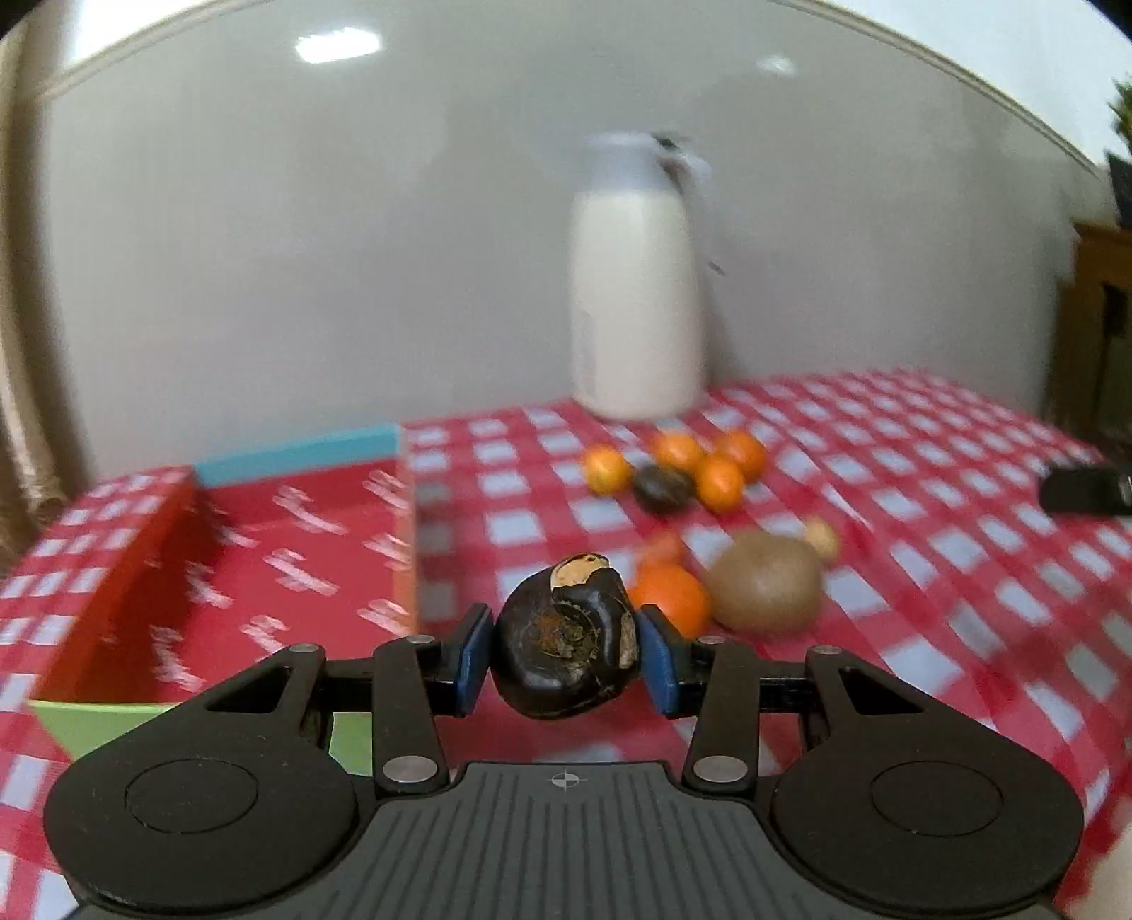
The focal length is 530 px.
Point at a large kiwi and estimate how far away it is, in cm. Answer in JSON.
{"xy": [764, 582], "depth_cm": 21.3}
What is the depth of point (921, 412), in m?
0.483
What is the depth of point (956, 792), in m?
0.045
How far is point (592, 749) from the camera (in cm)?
18.2
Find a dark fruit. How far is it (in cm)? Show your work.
Pixel: (662, 490)
Endpoints: (632, 487), (692, 496)
Size in the image = sqrt((692 - 632)^2 + (496 - 487)^2) = 61 px
Actual size ≈ 3.9 cm
Distance from the camera = focal length * actual size / size in the image = 530 * 3.9 / 61 = 33.9 cm
